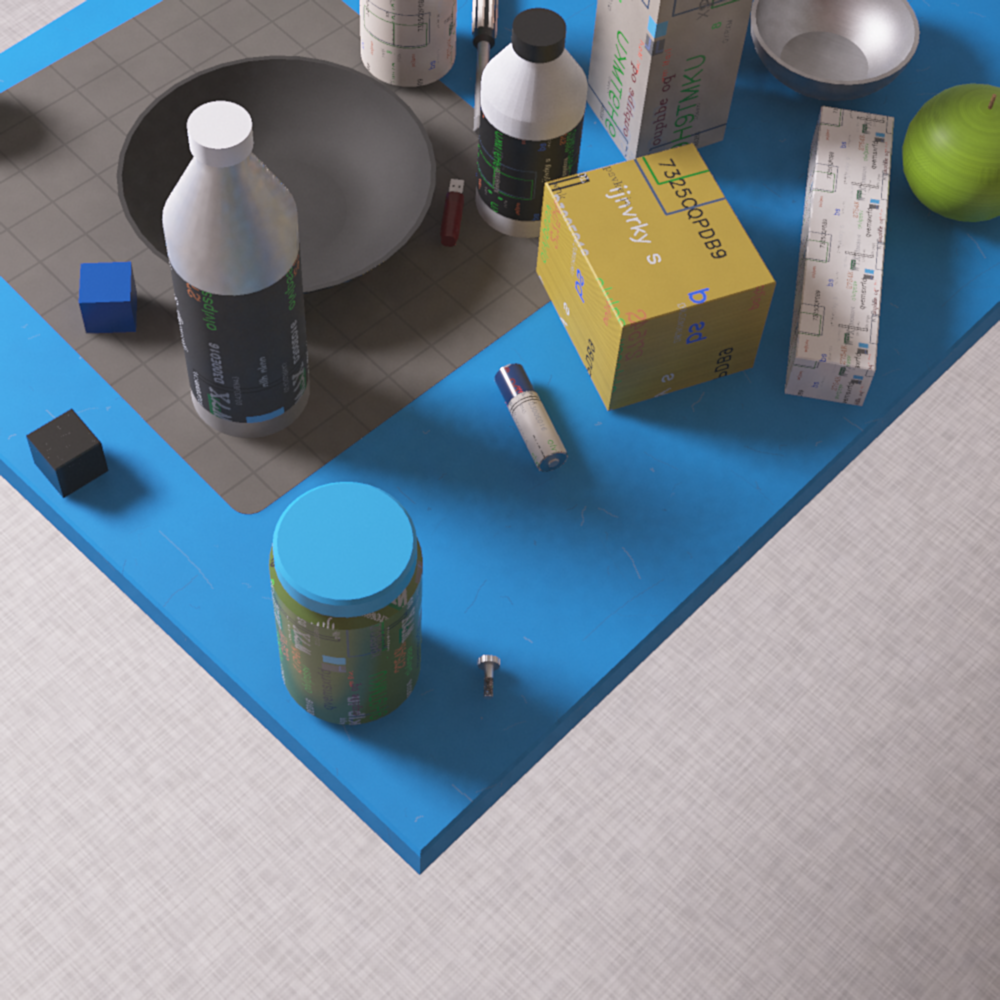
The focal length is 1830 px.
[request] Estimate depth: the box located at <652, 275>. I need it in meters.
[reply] 0.999 m
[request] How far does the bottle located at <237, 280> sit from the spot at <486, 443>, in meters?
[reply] 0.191 m
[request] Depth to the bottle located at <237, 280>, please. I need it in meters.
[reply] 0.908 m
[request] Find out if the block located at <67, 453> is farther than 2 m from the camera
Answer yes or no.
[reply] no
